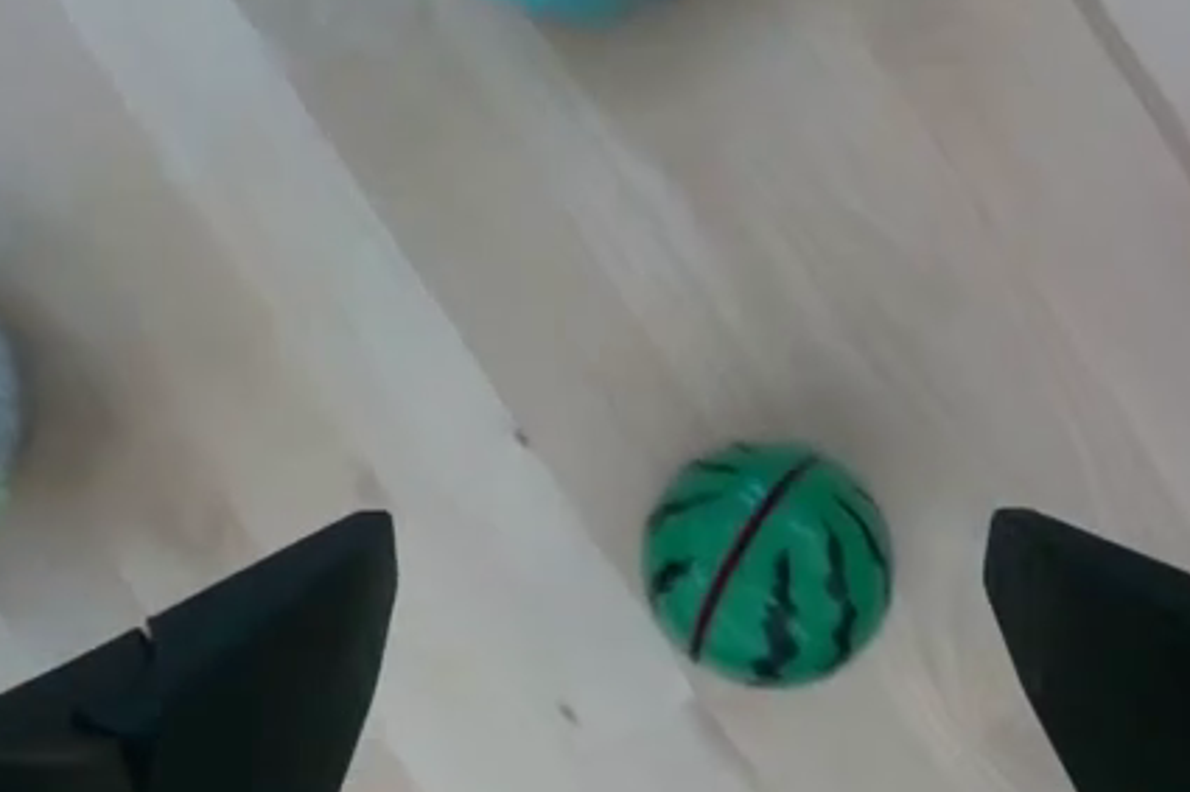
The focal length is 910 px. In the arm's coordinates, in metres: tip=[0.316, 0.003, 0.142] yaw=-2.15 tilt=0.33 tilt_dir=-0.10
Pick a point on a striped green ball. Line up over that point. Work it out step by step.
Striped green ball: at (771, 563)
Where the gripper would land: (734, 459)
Gap right in the picture ≈ 0.008 m
Gap up in the picture ≈ -0.021 m
Picture right, in the arm's axes = (cos(yaw), sin(yaw)) = (cos(-2.15), sin(-2.15)) = (-0.547, -0.837)
Picture up, in the arm's axes = (-sin(yaw), cos(yaw)) = (0.837, -0.547)
Move = gap right * picture right + gap up * picture up = 0.008 * (-0.547, -0.837) + (-0.021) * (0.837, -0.547) = (-0.022, 0.005) m
New position = tip + move = (0.316, 0.003) + (-0.022, 0.005) = (0.294, 0.008) m
Distance to move = sqrt((-0.022)^2 + 0.005^2) = 0.023 m
Lined up before the move (within 0.02 m)? 0.023 >= 0.02, so no
